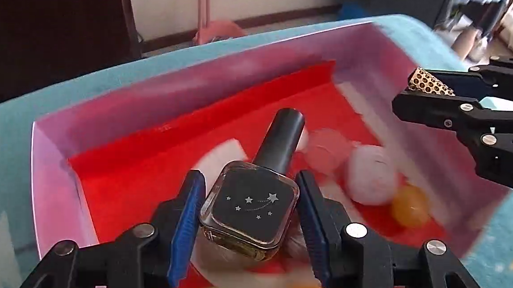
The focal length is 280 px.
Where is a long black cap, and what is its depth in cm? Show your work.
Position in the image: (281, 139)
Endpoints: (266, 133), (297, 145)
Apparent size = √((297 − 266)² + (145 − 133)²) = 33 px
Actual size ≈ 1.7 cm
Depth = focal length × actual size / apparent size = 280 × 1.7 / 33 = 14.4 cm
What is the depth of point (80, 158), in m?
0.17
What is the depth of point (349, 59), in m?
0.27
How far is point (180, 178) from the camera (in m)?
0.20
